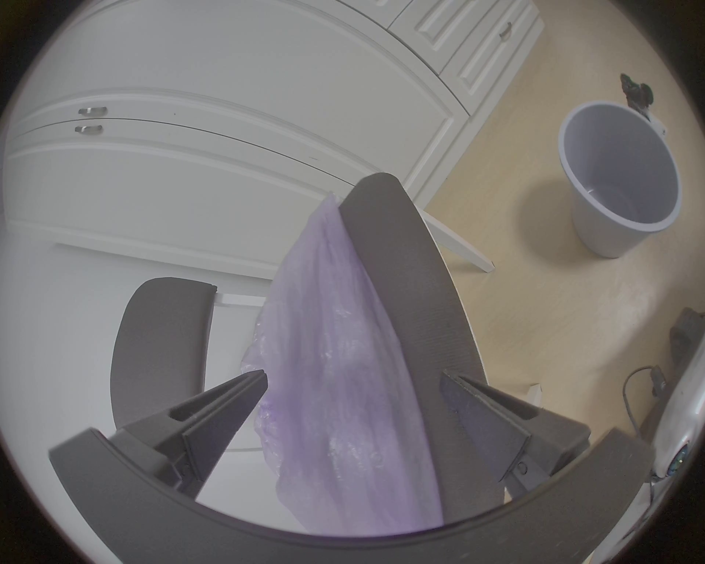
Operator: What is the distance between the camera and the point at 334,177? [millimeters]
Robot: 468 mm
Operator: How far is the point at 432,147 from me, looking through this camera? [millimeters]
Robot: 478 mm
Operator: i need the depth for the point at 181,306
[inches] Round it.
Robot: 12 in
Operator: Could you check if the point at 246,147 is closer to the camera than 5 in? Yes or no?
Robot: no
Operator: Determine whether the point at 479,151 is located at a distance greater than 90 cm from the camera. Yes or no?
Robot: no
